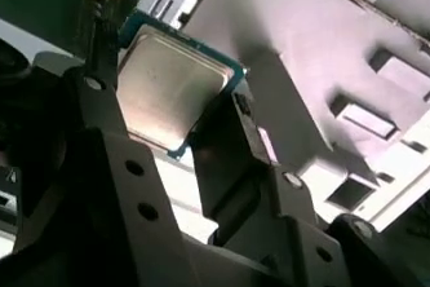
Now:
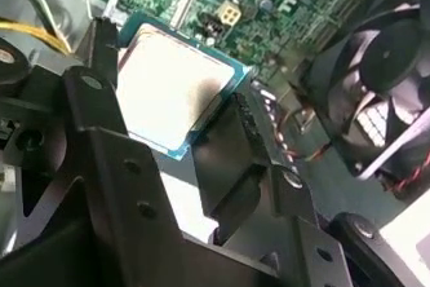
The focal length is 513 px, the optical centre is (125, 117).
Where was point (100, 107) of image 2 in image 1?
on the gripper
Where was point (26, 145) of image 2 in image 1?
on the gripper
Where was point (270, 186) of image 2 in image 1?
on the gripper
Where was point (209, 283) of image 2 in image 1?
on the gripper
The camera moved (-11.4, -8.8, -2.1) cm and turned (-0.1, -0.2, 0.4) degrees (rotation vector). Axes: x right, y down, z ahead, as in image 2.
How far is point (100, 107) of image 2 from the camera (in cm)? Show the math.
In image 1: it moves with the camera, so can't triangulate
Estimated depth ≈ 10.4 cm
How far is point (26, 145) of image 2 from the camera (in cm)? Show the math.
In image 1: it moves with the camera, so can't triangulate
Estimated depth ≈ 11.0 cm
